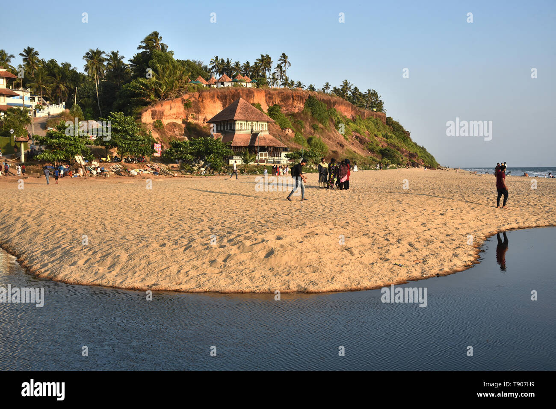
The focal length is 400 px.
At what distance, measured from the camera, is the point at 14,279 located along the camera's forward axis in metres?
8.77

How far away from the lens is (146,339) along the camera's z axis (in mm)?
5719

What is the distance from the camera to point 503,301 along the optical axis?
719cm

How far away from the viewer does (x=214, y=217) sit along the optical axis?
12.8m

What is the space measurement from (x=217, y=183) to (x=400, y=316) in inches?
804

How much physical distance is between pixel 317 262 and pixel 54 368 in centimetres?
534

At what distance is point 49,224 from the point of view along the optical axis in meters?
12.9

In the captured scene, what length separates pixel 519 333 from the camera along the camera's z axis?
5.82 meters

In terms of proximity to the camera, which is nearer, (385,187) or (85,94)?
(385,187)

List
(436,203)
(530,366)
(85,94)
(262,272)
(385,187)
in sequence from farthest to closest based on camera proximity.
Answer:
1. (85,94)
2. (385,187)
3. (436,203)
4. (262,272)
5. (530,366)

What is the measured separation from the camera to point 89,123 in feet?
152

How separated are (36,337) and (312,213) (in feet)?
29.2

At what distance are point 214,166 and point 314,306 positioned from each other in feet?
108

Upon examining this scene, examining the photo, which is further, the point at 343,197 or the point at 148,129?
the point at 148,129

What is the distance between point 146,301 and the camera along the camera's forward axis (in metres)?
7.30

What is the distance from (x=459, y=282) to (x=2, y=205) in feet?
57.6

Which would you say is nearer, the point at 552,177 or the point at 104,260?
the point at 104,260

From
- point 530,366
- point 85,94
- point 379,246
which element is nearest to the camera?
point 530,366

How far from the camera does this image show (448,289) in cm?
784

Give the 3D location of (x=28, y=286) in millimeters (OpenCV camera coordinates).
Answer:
(-5225, 1713, 8305)

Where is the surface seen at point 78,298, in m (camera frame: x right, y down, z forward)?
(-3.80, 1.78, 7.52)

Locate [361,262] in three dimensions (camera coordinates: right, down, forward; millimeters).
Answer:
(1901, 1322, 9000)

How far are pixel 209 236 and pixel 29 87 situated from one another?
74.7 m
